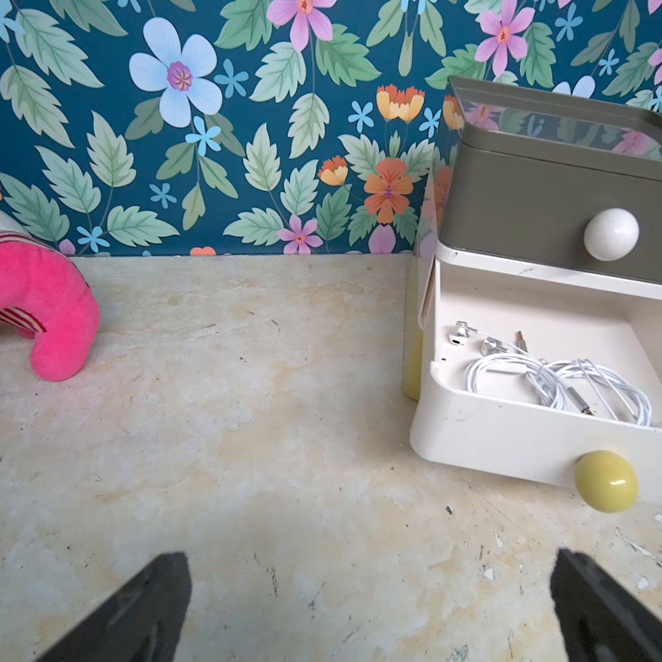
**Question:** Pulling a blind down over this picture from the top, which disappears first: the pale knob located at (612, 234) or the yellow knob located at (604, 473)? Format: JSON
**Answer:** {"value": "the pale knob"}

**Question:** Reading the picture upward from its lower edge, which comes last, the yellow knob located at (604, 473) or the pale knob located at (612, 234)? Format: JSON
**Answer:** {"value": "the pale knob"}

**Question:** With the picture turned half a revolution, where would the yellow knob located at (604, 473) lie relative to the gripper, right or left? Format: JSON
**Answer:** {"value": "left"}

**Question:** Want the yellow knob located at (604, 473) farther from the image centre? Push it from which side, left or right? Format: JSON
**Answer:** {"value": "left"}

